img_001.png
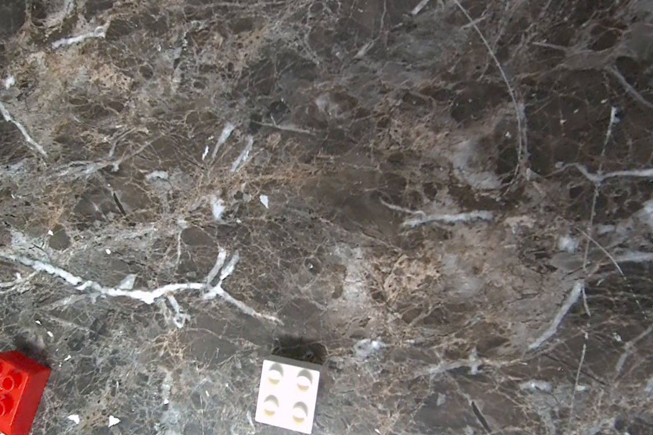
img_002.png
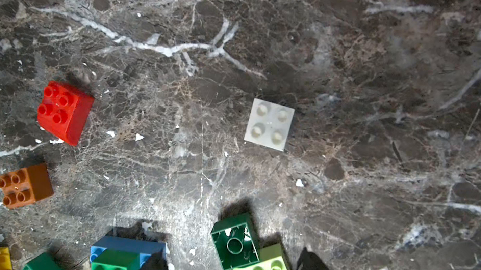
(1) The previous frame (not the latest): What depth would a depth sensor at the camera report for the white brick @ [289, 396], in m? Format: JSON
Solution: {"result_m": 0.215}
